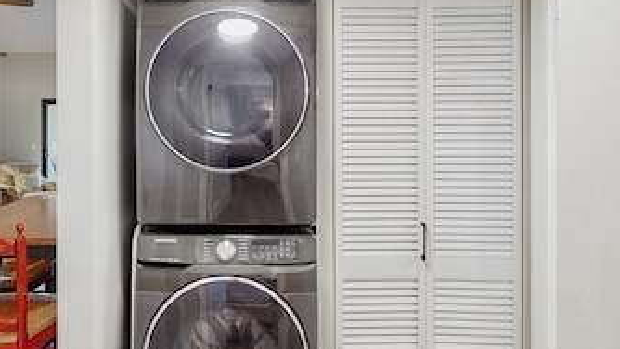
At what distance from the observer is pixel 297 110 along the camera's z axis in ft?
6.63

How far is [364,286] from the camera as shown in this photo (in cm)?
226

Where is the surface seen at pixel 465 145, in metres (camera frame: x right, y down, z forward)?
(0.63, -0.13, 2.27)

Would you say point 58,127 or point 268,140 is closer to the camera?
point 58,127

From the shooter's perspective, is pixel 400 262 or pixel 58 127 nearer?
pixel 58 127

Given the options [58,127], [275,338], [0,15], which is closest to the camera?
[58,127]

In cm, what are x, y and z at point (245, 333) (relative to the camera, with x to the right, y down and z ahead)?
(-26, 60, 200)

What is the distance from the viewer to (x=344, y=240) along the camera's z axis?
225cm

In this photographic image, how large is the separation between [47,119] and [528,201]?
8.03m

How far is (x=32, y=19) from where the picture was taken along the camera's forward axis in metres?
6.66

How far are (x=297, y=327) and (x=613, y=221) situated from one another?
140 centimetres

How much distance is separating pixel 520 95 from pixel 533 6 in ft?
1.21

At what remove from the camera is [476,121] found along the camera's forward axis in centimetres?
227

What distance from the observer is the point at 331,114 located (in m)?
2.22

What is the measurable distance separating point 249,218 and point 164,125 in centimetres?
50

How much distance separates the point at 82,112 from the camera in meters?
1.68

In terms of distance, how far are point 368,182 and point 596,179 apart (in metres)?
1.43

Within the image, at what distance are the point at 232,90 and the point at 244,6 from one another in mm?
336

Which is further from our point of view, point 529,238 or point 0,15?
point 0,15

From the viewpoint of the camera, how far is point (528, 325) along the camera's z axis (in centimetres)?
233

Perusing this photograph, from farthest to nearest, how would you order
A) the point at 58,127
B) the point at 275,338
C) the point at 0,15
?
1. the point at 0,15
2. the point at 275,338
3. the point at 58,127

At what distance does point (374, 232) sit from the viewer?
226 centimetres

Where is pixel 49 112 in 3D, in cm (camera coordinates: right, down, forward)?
(-446, -105, 810)
